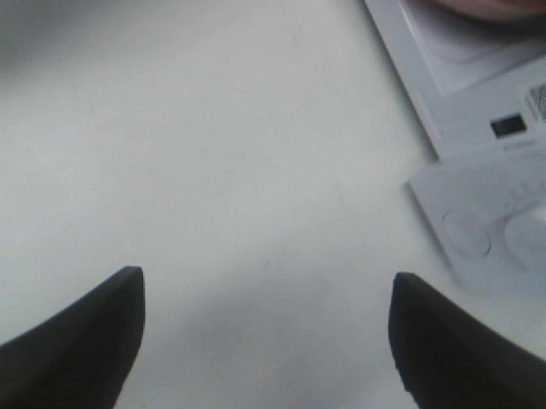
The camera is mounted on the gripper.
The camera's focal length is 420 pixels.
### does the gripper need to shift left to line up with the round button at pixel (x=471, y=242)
Nope

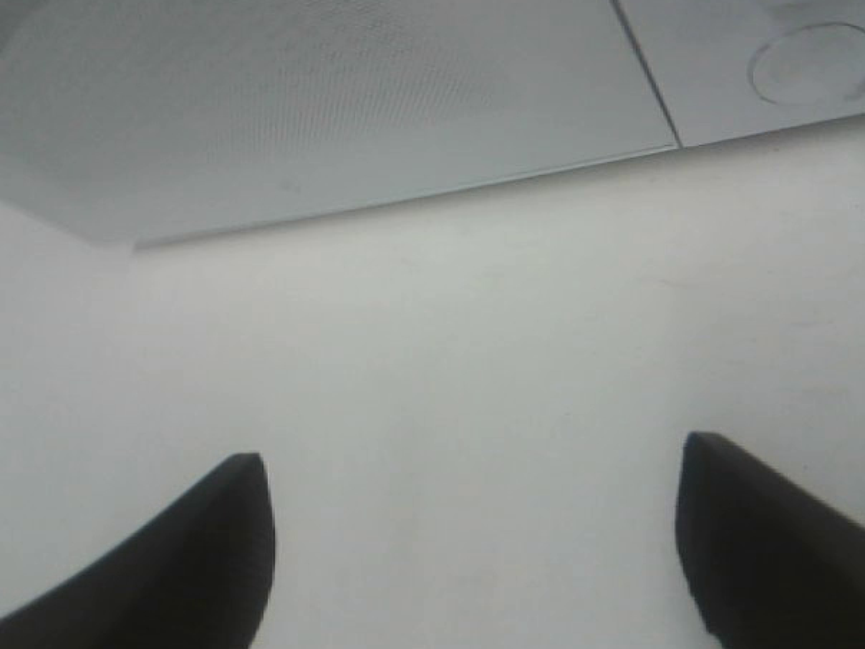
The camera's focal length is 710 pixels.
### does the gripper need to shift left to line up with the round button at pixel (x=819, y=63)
Nope

